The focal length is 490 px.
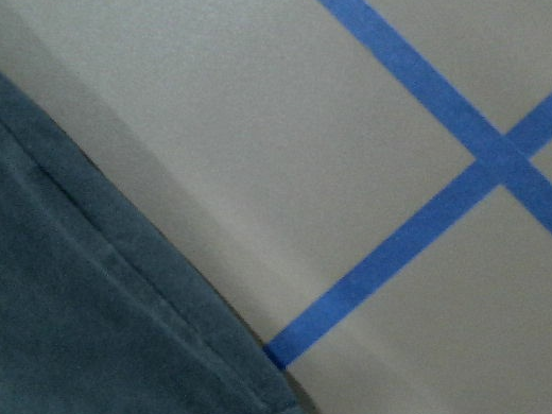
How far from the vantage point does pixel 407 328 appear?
0.514 ft

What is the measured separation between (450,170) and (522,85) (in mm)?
32

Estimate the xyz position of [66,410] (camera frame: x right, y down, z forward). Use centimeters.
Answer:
(-7.6, 7.4, 17.4)

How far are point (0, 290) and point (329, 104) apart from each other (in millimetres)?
136

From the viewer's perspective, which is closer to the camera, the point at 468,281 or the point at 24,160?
the point at 468,281

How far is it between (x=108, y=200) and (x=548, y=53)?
0.488ft

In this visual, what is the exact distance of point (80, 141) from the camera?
178mm

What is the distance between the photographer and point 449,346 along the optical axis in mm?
154

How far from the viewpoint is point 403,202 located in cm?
15.7

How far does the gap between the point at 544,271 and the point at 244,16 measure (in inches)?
4.89

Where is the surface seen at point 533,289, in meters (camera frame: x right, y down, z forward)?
(0.077, 0.025, 0.150)

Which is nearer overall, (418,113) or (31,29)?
(418,113)

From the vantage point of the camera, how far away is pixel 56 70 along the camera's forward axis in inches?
7.07

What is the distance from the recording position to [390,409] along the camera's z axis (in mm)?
158

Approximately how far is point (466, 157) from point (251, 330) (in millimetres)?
89

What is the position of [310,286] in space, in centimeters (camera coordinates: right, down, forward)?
(1.1, 2.6, 16.2)

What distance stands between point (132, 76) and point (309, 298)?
0.100 m

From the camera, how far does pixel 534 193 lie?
0.491ft

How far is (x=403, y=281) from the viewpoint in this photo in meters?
0.157

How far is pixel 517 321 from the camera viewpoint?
0.495 feet
